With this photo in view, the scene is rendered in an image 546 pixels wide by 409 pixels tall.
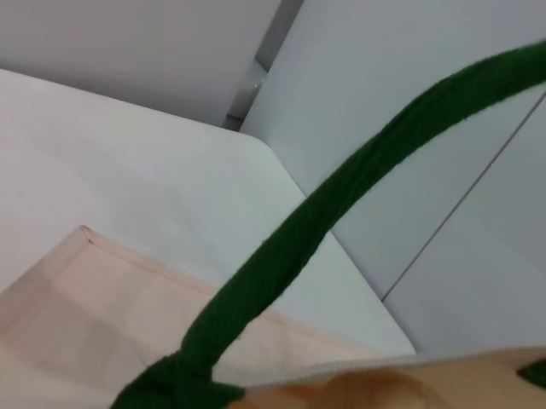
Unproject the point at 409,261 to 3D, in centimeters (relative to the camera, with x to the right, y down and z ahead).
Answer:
(13.6, 5.7, 53.5)

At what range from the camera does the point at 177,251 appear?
44.2cm

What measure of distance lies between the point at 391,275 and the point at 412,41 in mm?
259

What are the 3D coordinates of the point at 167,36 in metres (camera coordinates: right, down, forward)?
(-0.149, -0.228, 0.697)

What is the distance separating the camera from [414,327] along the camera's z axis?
519 mm

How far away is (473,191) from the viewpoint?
0.489 m

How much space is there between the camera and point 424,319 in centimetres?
51.0

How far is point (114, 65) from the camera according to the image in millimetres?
683

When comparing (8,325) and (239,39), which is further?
(239,39)

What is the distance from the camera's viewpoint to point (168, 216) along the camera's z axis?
1.577 ft

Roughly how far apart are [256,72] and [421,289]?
1.546 feet

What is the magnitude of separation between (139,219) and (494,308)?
320 millimetres

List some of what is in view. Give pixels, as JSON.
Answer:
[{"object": "egg yolk pastry", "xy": [375, 394]}]

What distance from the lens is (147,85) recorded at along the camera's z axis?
729mm

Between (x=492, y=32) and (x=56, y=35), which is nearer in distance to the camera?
(x=492, y=32)

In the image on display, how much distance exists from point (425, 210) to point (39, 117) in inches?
15.69

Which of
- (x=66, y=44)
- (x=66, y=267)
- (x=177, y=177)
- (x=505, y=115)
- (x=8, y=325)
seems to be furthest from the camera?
(x=66, y=44)

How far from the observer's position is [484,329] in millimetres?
458
